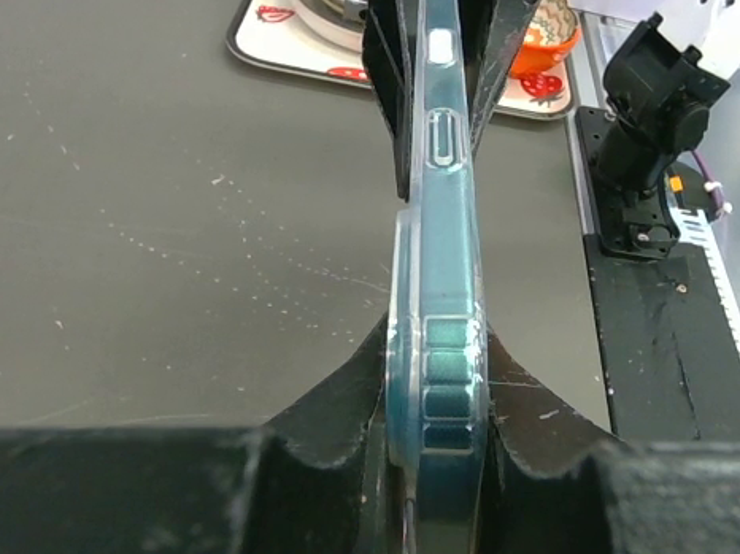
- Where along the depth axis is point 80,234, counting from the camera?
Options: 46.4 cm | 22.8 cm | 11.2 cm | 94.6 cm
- 46.4 cm
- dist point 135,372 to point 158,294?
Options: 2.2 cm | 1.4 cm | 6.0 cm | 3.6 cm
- 6.0 cm
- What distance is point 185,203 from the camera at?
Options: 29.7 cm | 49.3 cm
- 49.3 cm
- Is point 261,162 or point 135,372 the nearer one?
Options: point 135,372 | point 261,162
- point 135,372
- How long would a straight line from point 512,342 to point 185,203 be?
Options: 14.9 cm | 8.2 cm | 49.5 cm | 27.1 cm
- 27.1 cm
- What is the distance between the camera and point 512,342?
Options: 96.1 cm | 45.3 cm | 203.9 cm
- 45.3 cm
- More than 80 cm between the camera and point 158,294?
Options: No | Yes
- No
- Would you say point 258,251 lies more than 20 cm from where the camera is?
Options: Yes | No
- Yes
